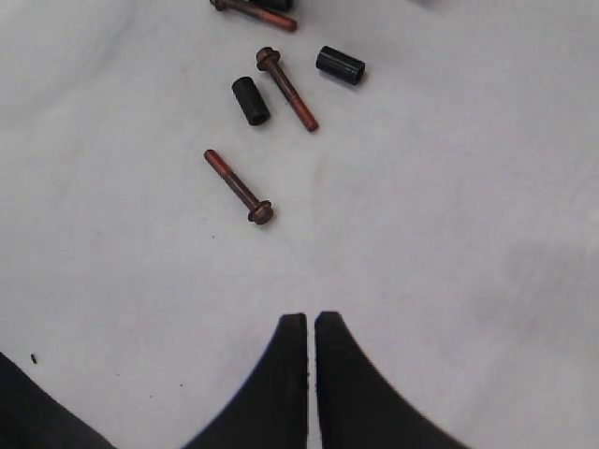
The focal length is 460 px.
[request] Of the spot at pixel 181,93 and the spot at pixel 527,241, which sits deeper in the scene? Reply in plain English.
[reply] The spot at pixel 181,93 is farther.
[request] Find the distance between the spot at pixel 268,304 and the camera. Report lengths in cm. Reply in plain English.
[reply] About 32.8 cm from the camera.
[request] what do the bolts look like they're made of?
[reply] they seem to be made of metal with a reddish-brown, rusty-looking finish.
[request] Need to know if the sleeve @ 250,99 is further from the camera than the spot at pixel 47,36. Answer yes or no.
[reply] no
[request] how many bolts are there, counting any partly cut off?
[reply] three bolts
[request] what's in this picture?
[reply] a few reddish-brown bolts and short black cylinders are scattered on a pale surface, with the dark tips of a gripper at the bottom.
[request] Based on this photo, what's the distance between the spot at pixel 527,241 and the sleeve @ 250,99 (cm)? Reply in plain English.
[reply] My estimate is 21.8 cm.
